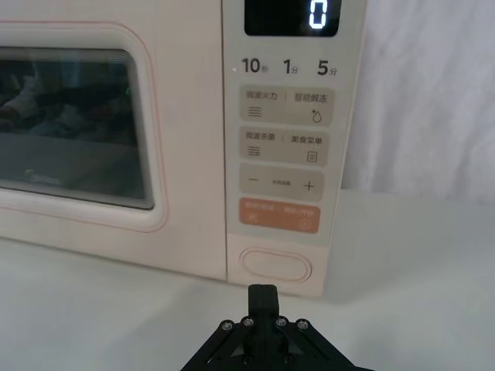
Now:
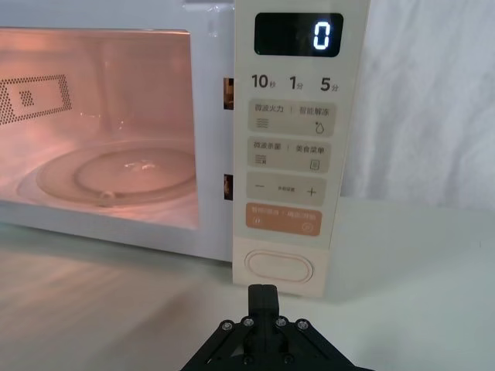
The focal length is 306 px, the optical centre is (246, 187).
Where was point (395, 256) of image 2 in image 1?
[400, 253]
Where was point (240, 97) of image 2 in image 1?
[231, 83]
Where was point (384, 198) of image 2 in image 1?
[389, 191]
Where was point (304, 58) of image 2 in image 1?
[299, 38]
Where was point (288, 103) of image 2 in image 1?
[282, 89]
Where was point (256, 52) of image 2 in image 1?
[246, 32]
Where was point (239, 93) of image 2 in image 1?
[229, 79]
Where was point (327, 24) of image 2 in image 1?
[324, 0]
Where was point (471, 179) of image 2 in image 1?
[482, 172]
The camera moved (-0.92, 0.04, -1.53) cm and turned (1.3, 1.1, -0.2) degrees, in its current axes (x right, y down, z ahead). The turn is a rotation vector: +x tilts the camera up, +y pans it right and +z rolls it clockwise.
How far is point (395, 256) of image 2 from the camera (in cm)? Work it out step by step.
In image 1: (400, 253)
Lens distortion: small
Without the rotation = (400, 253) rotated by (-1.3, -1.1, 0.2) degrees = (393, 260)
Disparity in y = 260 - 256 = 4 px, too small to triangulate
Depth by eye ≈ 34.2 cm
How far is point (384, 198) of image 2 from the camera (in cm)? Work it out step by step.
In image 1: (389, 191)
Lens distortion: small
Without the rotation = (389, 191) rotated by (-1.3, -1.1, 0.2) degrees = (382, 198)
Disparity in x = 382 - 384 = -2 px, too small to triangulate
Depth by eye ≈ 54.9 cm
